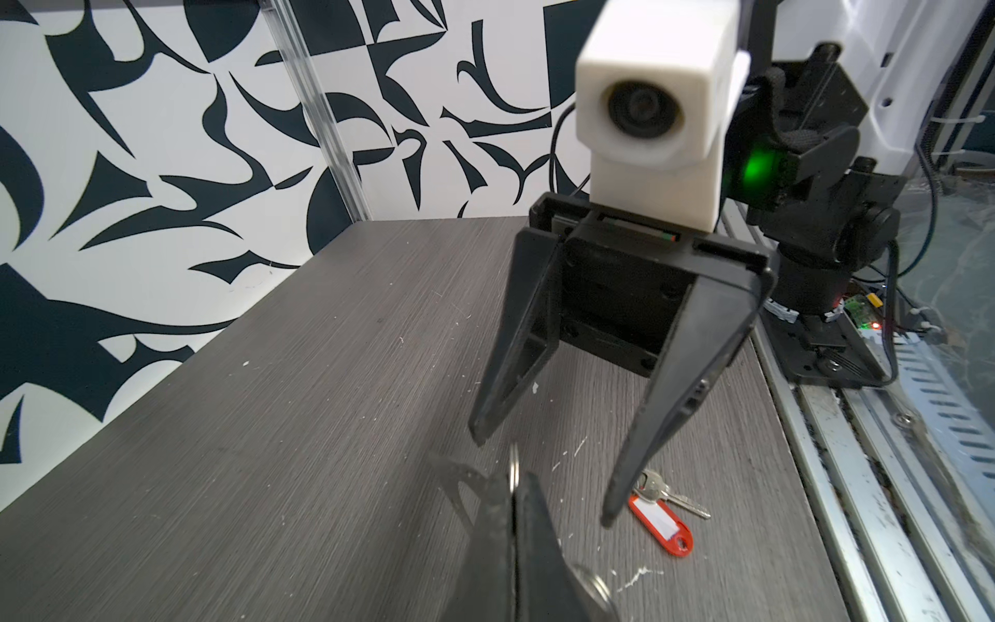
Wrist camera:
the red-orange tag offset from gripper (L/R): 10.4 cm to the right
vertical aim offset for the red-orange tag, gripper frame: 15.0 cm down
